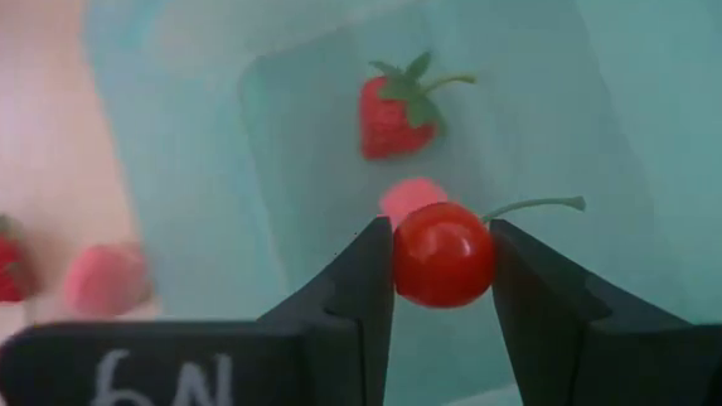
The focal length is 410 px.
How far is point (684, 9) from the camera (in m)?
0.171
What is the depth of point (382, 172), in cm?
17.8
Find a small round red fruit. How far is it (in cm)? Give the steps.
Pixel: (442, 241)
Opposite edges: (444, 203), (444, 307)
Apparent span = 307 − 203 = 104 px
Physical span ≈ 2.4 cm
Depth = focal length × physical span / apparent span = 410 × 2.4 / 104 = 9.5 cm
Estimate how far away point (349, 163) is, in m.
0.180
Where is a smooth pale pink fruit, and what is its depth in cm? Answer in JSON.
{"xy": [107, 284], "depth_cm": 16.4}
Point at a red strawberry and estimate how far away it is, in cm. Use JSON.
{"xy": [401, 116], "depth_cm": 15.0}
